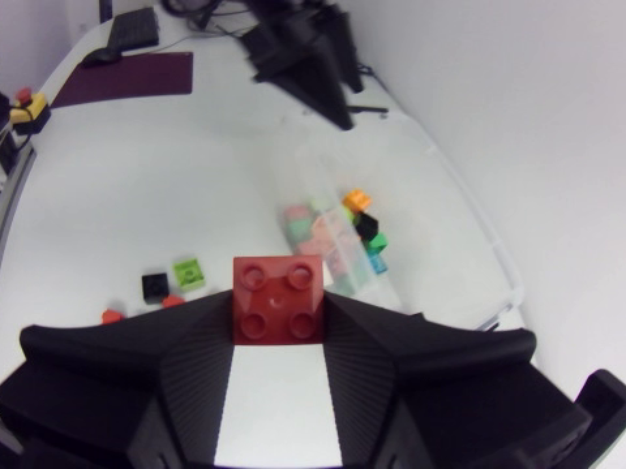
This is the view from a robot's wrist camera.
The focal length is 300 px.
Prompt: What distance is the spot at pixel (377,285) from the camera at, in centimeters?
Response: Approx. 20.3 cm

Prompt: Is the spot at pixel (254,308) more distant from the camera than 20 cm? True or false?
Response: False

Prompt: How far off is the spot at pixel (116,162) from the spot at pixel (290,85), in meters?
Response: Approx. 0.379 m

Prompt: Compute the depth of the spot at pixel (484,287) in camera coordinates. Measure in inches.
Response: Approx. 11.5 in

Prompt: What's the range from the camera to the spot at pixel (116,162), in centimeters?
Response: Approx. 40.1 cm

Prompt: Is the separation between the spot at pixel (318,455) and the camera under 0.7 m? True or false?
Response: True

